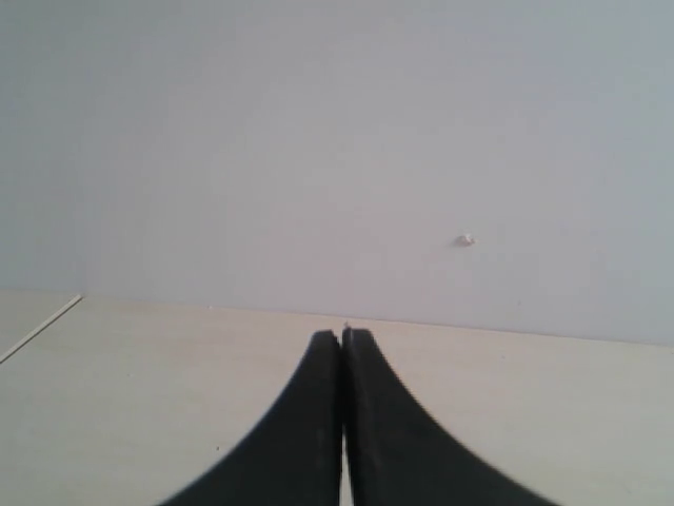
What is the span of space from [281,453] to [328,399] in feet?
0.056

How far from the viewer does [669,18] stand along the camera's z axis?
0.551m

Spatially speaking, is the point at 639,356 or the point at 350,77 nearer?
the point at 350,77

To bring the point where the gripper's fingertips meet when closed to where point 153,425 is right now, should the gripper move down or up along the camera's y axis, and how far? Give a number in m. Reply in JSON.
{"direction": "down", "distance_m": 0.148}

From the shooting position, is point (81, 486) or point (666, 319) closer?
point (81, 486)

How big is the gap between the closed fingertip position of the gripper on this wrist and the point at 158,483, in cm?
37.0

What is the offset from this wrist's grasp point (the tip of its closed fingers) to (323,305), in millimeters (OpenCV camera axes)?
(-17, 71, 587)

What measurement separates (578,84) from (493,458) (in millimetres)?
404

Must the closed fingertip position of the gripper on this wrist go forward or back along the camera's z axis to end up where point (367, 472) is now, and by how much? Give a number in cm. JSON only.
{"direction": "back", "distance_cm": 5.3}

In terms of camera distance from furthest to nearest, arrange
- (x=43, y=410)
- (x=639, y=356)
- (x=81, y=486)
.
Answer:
(x=639, y=356), (x=43, y=410), (x=81, y=486)

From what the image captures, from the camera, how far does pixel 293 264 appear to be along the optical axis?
0.686m

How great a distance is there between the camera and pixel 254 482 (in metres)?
0.063

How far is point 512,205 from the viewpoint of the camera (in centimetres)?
63.8

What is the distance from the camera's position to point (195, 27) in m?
0.582

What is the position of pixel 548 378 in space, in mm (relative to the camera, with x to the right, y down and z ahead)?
(247, 173, 605)

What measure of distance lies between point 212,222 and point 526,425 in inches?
16.94

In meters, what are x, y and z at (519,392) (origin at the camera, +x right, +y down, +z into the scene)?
(0.202, 0.179, 0.572)

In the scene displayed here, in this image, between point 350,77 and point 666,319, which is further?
point 666,319

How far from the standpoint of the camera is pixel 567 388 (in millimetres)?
588

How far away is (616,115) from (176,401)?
22.33 inches

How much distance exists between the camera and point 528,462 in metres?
0.467

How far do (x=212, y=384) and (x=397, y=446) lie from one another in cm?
51.7

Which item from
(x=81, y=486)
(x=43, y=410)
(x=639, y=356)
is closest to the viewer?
(x=81, y=486)

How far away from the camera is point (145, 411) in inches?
19.75

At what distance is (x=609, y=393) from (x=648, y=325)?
159 mm

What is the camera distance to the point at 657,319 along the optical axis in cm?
68.4

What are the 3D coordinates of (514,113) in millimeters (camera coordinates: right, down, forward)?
(205, -133, 597)
